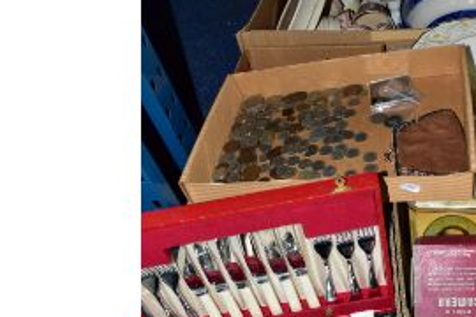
Question: Estimate the real-world distance between the square cardboard box near x=346, y=71 and the box of coins near x=332, y=127. Report lengths in cm.
Answer: approx 10 cm

Question: Estimate how far from the lens the square cardboard box near x=346, y=71 is. Report lengths in cm.
Answer: About 127 cm from the camera.

Question: Figure out the length of the square cardboard box near x=346, y=71. Report lengths in cm.
Answer: It's 39 cm long.

Question: What would a ruler say the box of coins near x=332, y=127 is, lengthwise in cm?
Answer: around 39 cm

